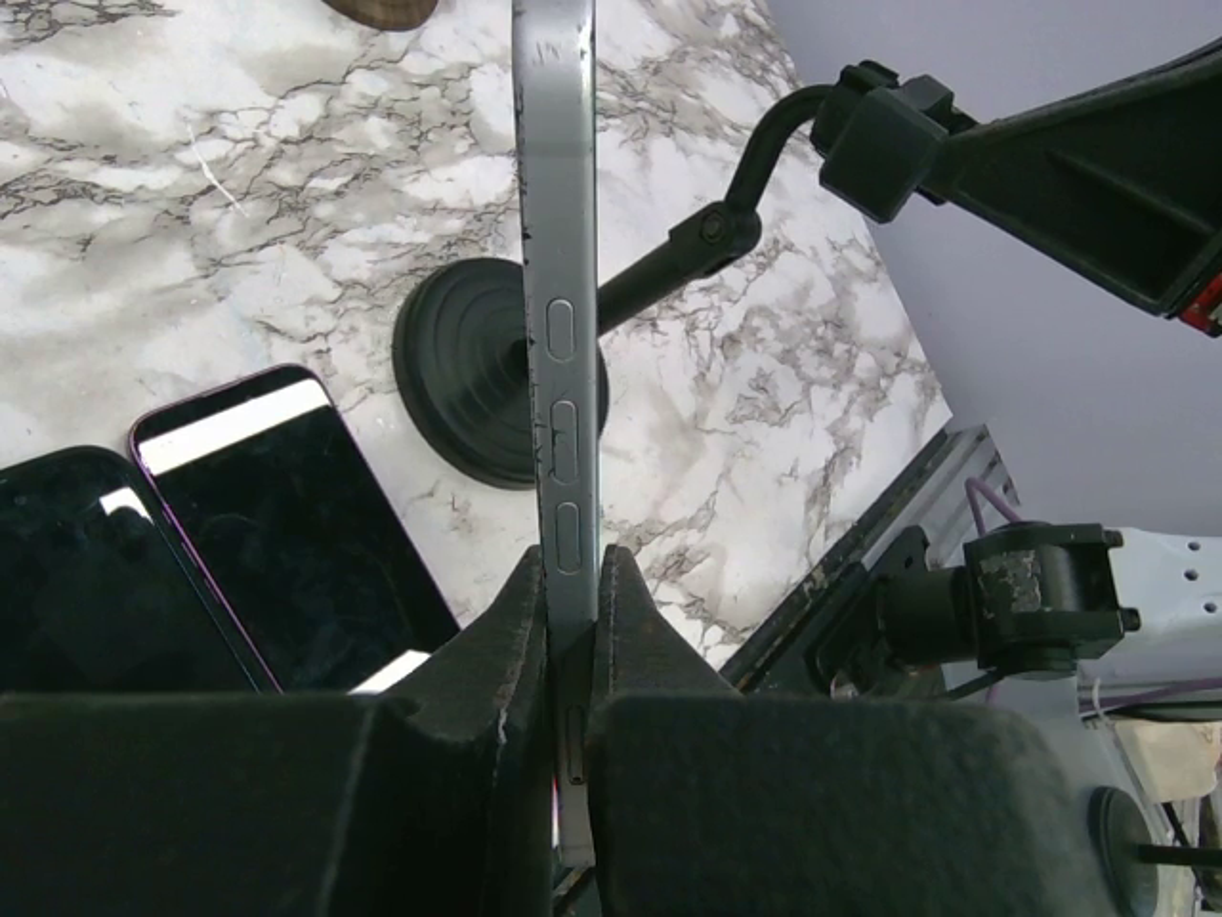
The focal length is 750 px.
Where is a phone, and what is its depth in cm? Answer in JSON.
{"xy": [256, 469], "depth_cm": 26.5}
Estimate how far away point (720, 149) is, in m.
0.56
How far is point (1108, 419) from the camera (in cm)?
67.1
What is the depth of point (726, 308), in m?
0.51
